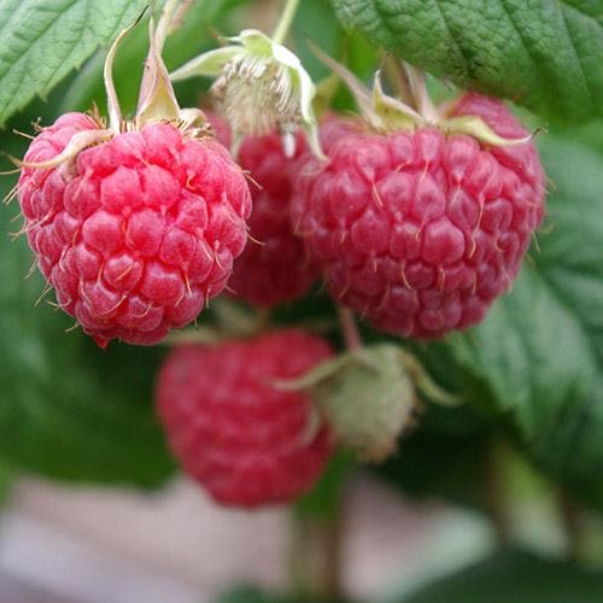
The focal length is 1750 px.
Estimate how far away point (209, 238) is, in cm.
13.3
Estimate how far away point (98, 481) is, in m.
0.23
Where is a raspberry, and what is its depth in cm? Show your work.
Location: (422, 220)
Edges: (309, 246), (543, 188)
Apparent span = sqrt((543 - 309)^2 + (246 - 188)^2) = 241 px
Actual span: about 2.0 cm
Depth = focal length * actual span / apparent span = 1750 * 2.0 / 241 = 14.5 cm
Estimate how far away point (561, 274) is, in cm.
17.9
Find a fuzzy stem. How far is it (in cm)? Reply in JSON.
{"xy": [349, 328], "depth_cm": 17.1}
